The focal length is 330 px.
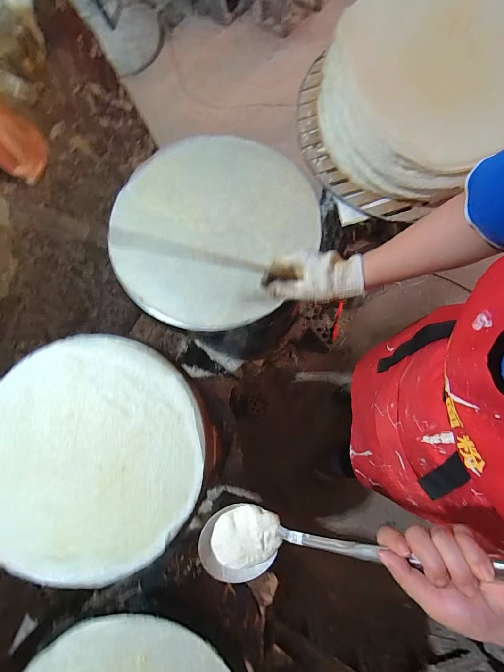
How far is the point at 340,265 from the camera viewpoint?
47.2 cm

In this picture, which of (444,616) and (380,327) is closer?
(444,616)

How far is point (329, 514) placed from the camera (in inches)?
49.53

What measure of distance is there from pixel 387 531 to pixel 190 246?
1.736 ft

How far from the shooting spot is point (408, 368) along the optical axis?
19.72 inches

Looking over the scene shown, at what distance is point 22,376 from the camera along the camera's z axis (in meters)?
0.578

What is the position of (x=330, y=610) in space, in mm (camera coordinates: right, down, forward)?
(325, 1123, 1244)

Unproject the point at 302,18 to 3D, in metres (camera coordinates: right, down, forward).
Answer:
(0.321, -1.908, 2.059)

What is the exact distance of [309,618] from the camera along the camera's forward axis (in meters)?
1.207

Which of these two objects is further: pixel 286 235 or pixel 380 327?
pixel 380 327

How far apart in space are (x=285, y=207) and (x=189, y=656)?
753 mm

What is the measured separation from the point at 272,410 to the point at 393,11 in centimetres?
116.2

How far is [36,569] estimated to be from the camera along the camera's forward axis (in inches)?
20.11

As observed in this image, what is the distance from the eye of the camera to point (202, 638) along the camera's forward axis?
480mm

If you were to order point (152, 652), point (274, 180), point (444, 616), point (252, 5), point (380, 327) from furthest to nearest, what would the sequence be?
1. point (252, 5)
2. point (380, 327)
3. point (274, 180)
4. point (152, 652)
5. point (444, 616)

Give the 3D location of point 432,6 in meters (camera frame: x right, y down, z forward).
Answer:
(0.345, -0.618, 0.625)

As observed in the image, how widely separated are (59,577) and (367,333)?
1.274 m

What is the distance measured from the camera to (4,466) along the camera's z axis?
0.543 metres

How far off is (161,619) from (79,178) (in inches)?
34.94

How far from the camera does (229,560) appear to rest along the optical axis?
388mm

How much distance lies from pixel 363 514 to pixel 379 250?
1.191 m

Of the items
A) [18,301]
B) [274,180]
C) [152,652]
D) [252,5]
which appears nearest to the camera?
[152,652]

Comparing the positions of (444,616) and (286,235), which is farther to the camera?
(286,235)
